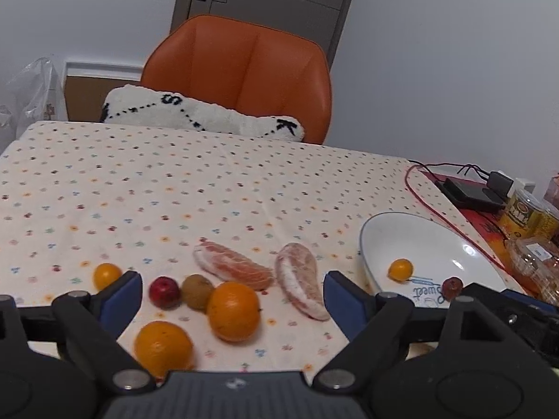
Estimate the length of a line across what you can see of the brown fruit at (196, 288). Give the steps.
Real size ≈ 2.6 cm
Edges: (189, 307), (202, 276)
Size in the image = sqrt((202 - 189)^2 + (307 - 276)^2) = 34 px
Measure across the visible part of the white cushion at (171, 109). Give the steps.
Real size ≈ 46.6 cm
Edges: (103, 102), (299, 122)
Size in the image = sqrt((299 - 103)^2 + (122 - 102)^2) = 197 px
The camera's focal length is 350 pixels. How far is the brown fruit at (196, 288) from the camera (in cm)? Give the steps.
Distance = focal length * real size / size in the image = 350 * 2.6 / 34 = 26.8 cm
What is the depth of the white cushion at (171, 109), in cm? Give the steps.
Distance = focal length * real size / size in the image = 350 * 46.6 / 197 = 82.8 cm
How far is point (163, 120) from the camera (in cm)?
76.5
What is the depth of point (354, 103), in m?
1.617
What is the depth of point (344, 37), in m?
1.682
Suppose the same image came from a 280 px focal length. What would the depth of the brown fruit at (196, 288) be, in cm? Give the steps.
Distance = focal length * real size / size in the image = 280 * 2.6 / 34 = 21.4 cm
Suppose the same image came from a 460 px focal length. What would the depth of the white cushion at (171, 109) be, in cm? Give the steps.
Distance = focal length * real size / size in the image = 460 * 46.6 / 197 = 108.8 cm
